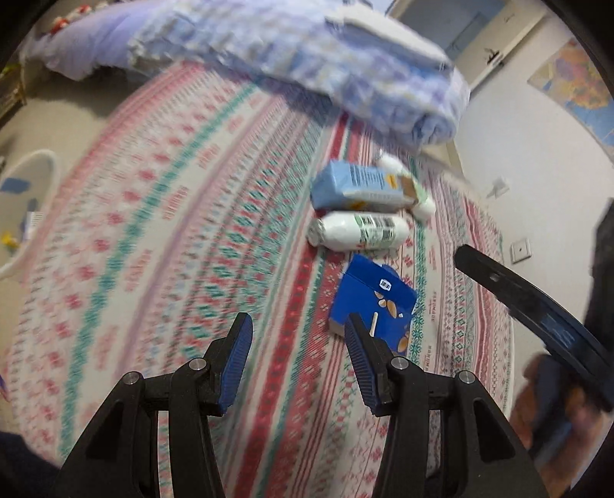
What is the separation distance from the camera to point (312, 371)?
0.604ft

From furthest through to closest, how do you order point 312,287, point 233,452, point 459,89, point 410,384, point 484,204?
point 484,204, point 459,89, point 312,287, point 233,452, point 410,384

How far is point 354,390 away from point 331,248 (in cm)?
13.6

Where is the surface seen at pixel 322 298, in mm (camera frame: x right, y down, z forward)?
(20, 36, 213)

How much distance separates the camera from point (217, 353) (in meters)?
0.082

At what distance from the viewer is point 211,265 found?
0.188 m

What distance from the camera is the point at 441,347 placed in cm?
24.6

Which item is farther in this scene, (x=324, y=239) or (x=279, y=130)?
(x=279, y=130)

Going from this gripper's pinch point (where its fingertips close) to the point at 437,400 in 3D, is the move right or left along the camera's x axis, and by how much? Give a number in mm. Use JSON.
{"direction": "right", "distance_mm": 47}

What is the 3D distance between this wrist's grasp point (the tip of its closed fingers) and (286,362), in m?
0.071

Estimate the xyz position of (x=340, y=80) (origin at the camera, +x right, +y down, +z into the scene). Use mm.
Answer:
(58, -260, 267)

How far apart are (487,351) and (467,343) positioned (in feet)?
0.247

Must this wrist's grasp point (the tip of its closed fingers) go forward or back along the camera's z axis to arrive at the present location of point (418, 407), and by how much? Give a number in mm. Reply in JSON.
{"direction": "back", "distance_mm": 77}

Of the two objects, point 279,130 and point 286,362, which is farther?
point 279,130

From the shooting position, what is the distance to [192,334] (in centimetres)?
16.2

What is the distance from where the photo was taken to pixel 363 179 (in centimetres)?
21.9

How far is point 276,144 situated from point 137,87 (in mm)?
265

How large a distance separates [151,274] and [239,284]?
0.076m

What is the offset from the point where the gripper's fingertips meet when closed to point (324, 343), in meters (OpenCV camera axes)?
(0.021, 0.040, 0.067)

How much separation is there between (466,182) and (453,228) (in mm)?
213

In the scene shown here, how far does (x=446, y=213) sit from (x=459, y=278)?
12.4 cm

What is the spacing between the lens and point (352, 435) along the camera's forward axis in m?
0.170

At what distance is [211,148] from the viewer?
0.232 m

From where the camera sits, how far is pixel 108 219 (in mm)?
162

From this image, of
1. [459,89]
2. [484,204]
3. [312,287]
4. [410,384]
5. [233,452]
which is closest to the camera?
[410,384]

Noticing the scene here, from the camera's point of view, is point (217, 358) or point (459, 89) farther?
point (459, 89)

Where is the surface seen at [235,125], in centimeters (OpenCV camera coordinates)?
(-8.3, -16.9, 25.7)
